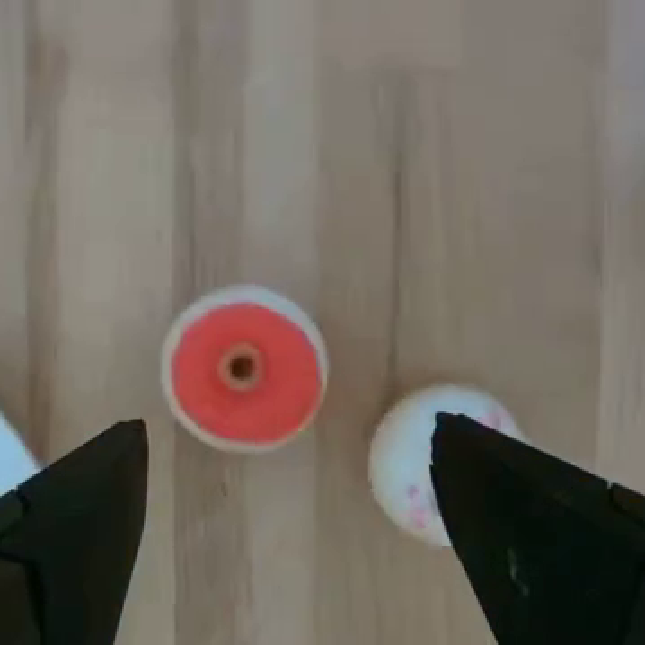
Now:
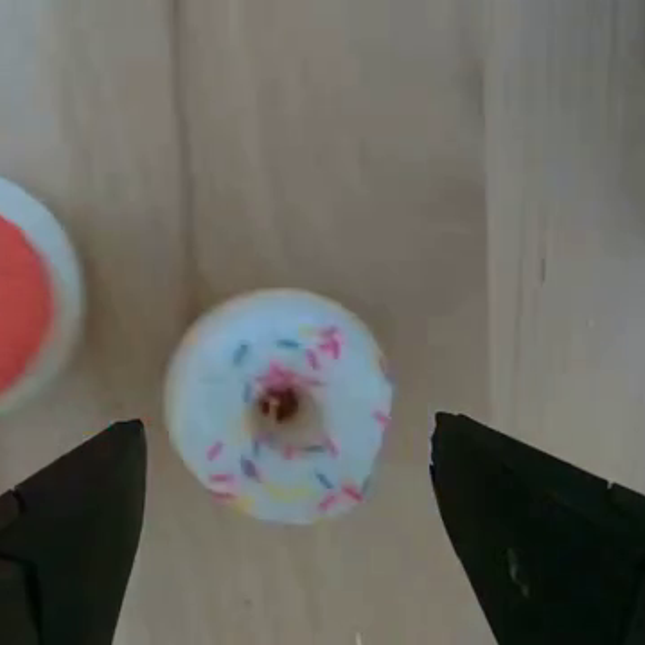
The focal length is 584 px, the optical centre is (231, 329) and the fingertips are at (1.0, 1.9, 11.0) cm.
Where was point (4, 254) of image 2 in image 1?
[294, 345]
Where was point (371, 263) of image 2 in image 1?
[515, 370]
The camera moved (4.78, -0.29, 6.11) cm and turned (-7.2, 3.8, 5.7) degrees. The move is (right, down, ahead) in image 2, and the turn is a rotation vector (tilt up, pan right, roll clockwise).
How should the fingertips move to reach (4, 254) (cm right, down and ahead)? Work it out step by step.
Same point in image 1: (294, 345)
Lens distortion: small
Corrected for the turn = (294, 345) rotated by (7.2, -3.8, -5.7) degrees = (253, 267)
Parallax in x = 253 - 4 = 249 px
Pixels from centre = 253 - 231 = 22 px
Depth = (focal length × move right - pixels from centre × move ahead) / parallax = (584 × 4.78 - 22 × 6.11) / 249 = (2791.52 - 134.42) / 249 = 2657.1 / 249 = 10.7 cm
Right of the camera = (x - centre x) × depth / focal length = (4 - 231) × 10.7 / 584 = -4.2 cm
Down from the camera = (y - centre y) × depth / focal length = (254 - 329) × 10.7 / 584 = -1.4 cm
Offset = (right, down, depth) - fingertips = (-4.2, -1.4, 10.7) - (1.0, 1.9, 11.0) = (-5.2, -3.3, -0.3) cm
Between the fingers? no
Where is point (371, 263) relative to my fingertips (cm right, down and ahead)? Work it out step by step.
Same point in image 1: (515, 370)
Lens distortion: small
Corrected for the turn = (515, 370) rotated by (7.2, -3.8, -5.7) degrees = (468, 271)
Parallax in x = 468 - 371 = 97 px
Pixels from centre = 468 - 231 = 237 px
Depth = (focal length × move right - pixels from centre × move ahead) / parallax = (584 × 4.78 - 237 × 6.11) / 97 = (2791.52 - 1448.07) / 97 = 1343.45 / 97 = 13.8 cm
Right of the camera = (x - centre x) × depth / focal length = (371 - 231) × 13.8 / 584 = 3.3 cm
Down from the camera = (y - centre y) × depth / focal length = (263 - 329) × 13.8 / 584 = -1.6 cm
Offset = (right, down, depth) - fingertips = (3.3, -1.6, 13.8) - (1.0, 1.9, 11.0) = (2.3, -3.5, 2.8) cm
Between the fingers? no
